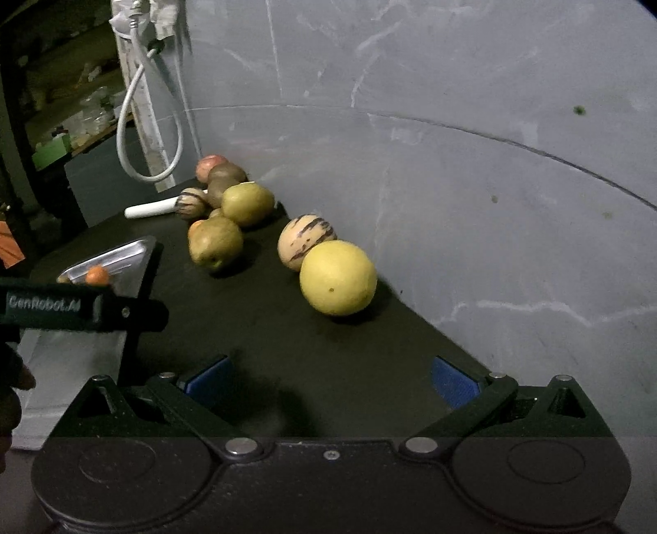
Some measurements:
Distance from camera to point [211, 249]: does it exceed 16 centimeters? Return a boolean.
true
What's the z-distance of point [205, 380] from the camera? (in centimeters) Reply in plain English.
Point [205, 380] lies at roughly 9.8 centimeters from the camera.
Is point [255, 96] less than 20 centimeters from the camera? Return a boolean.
false
